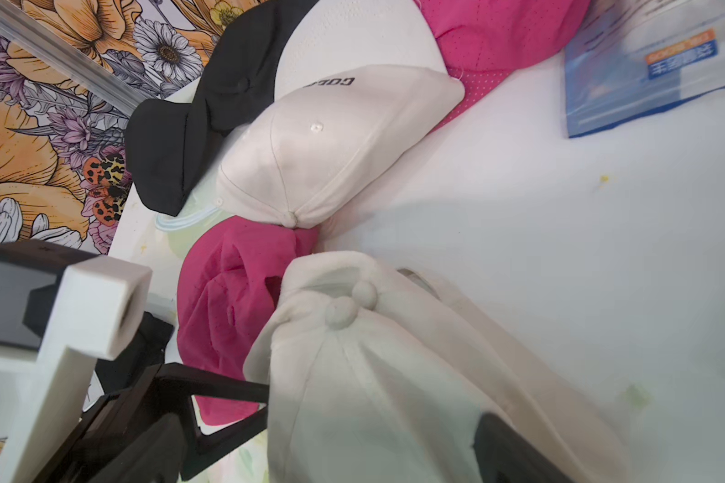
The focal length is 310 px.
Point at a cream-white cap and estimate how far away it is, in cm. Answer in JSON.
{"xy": [332, 134], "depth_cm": 21.9}
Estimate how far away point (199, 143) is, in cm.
41.8
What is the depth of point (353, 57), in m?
0.263
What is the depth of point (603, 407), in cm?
15.4
